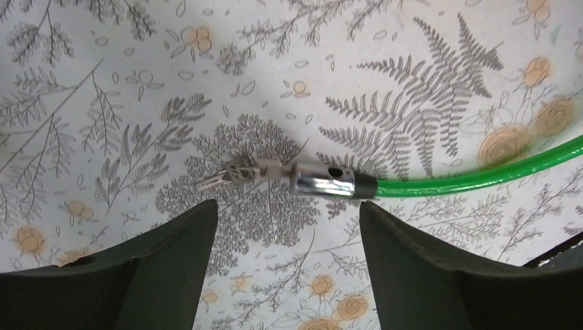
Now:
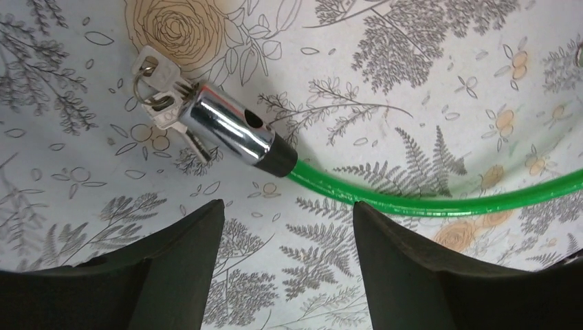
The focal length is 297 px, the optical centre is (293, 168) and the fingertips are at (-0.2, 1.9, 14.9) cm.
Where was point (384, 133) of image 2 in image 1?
[402, 24]
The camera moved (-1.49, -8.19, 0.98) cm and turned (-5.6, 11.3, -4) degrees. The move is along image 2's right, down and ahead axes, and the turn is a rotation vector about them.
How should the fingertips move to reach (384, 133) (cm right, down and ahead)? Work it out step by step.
Match in image 1: (402, 24)
Lens distortion: small
With the camera's turn undone = (402, 24) rotated by (5.6, -11.3, 4) degrees = (354, 2)
Disparity in y = 2 - 133 = -131 px
Pixels from centre = 2 - 168 = -166 px
Depth = (focal length * move down - pixels from centre * move ahead) / disparity = (297 * (-8.19) - (-166) * 0.98) / (-131) = (-2432.43 - (-162.68)) / (-131) = -2269.75 / (-131) = 17.3 cm
Right of the camera = (x - centre x) * depth / focal length = (384 - 293) * 17.3 / 297 = 5.3 cm
Down from the camera = (y - centre y) * depth / focal length = (133 - 168) * 17.3 / 297 = -2.0 cm
From the fingertips = (right, down, depth) - fingertips = (5.3, -2.0, 17.3) - (-0.2, 1.9, 14.9) = (5.5, -3.9, 2.4) cm
Between the fingers? no
